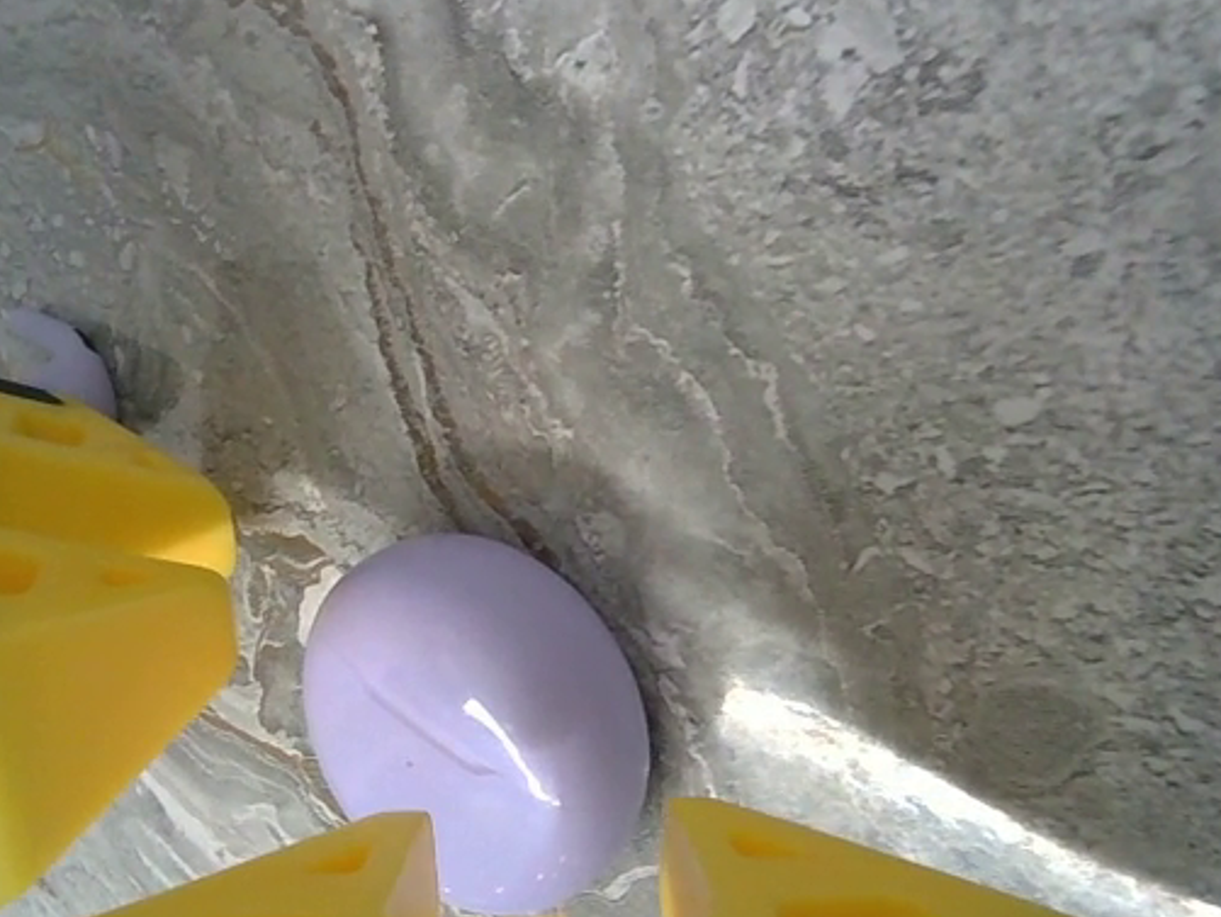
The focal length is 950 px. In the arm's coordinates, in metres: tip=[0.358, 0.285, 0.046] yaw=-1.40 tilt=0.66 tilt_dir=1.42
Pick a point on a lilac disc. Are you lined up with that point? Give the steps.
Lilac disc: at (477, 718)
Where the gripper would land, going straight down: (625, 779)
Error right in the image ≈ -0.015 m
Error up in the image ≈ 0.006 m
Image right, in the arm's axes = (cos(yaw), sin(yaw)) = (cos(-1.40), sin(-1.40)) = (0.170, -0.985)
Image up, in the arm's axes = (-sin(yaw), cos(yaw)) = (0.985, 0.170)
Move = error right × image right + error up × image up = -0.015 × (0.170, -0.985) + 0.006 × (0.985, 0.170) = (0.003, 0.016) m
Target = tip + move = (0.358, 0.285) + (0.003, 0.016) = (0.361, 0.301) m
Length of the move = √(0.003² + 0.016²) = 0.016 m
Lined up (within 0.02 m)? 0.016 < 0.02, so yes
